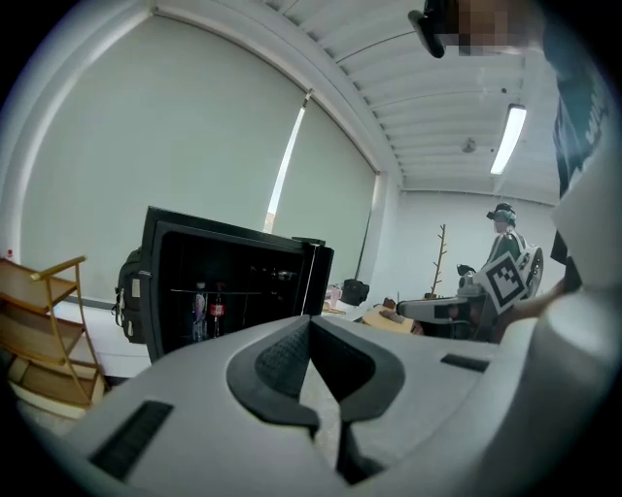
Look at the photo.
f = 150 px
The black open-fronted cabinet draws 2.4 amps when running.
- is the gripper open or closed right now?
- The gripper looks partly open, with a gap between its jaws.
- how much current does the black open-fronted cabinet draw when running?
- It draws 2.4 amps.
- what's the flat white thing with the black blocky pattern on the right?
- It's a square fiducial marker tag.
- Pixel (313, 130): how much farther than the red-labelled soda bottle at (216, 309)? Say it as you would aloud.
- Seventy-seven centimetres.
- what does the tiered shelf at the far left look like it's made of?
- It looks like it's made of wood.
